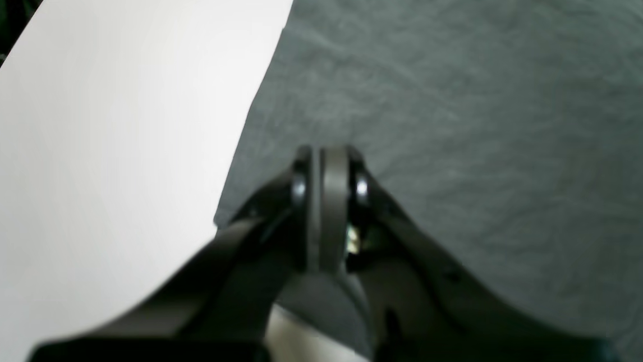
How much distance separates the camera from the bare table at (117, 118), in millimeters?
234
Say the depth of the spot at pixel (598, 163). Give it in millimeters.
264
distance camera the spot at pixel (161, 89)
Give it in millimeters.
242
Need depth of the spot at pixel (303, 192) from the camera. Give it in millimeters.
97
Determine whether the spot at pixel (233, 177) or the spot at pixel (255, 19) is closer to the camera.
spot at pixel (233, 177)
